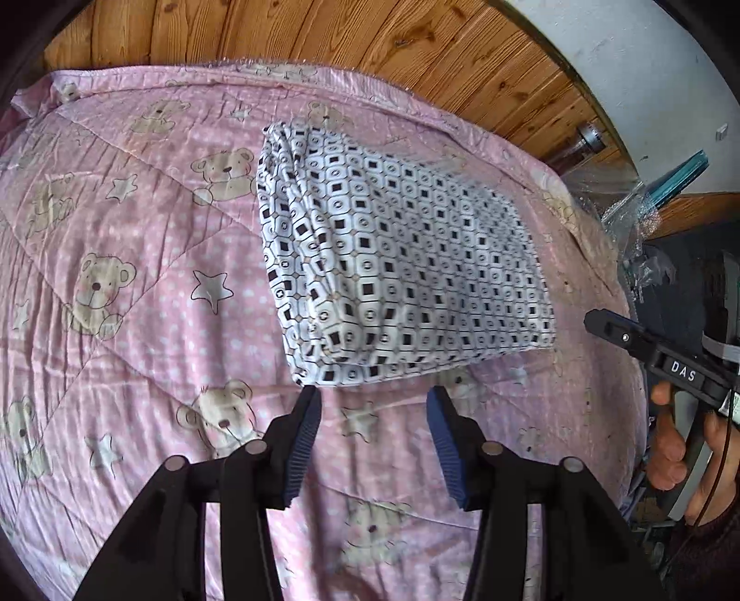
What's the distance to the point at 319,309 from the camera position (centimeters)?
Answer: Estimated at 14.5 cm.
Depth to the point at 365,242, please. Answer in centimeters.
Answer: Close to 15.7 cm.
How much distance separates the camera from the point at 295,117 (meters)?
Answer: Looks like 0.207 m.
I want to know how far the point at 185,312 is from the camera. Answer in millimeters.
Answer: The depth is 132 mm.
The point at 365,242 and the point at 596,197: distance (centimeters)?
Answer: The distance is about 79.2 cm.
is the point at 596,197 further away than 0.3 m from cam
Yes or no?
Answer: yes
